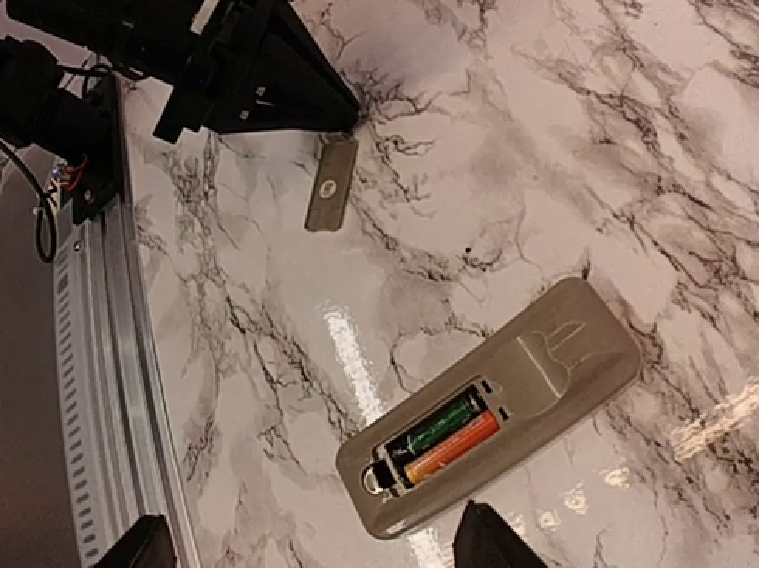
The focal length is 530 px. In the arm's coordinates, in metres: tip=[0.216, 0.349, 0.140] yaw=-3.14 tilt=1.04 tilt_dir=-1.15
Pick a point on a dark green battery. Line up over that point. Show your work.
Dark green battery: at (465, 409)
Where the gripper would land: (497, 511)
Gap right in the image ~ -0.005 m
Gap up in the image ~ 0.041 m
Image right, in the arm's axes = (cos(yaw), sin(yaw)) = (cos(-3.14), sin(-3.14)) = (-1.000, -0.002)
Image up, in the arm's axes = (-sin(yaw), cos(yaw)) = (0.002, -1.000)
Move = gap right * image right + gap up * image up = -0.005 * (-1.000, -0.002) + 0.041 * (0.002, -1.000) = (0.005, -0.041) m
New position = tip + move = (0.216, 0.349) + (0.005, -0.041) = (0.221, 0.308) m
Distance to move = sqrt(0.005**2 + (-0.041)**2) = 0.041 m
Lined up to begin with (within 0.02 m)? 0.041 >= 0.02, so no
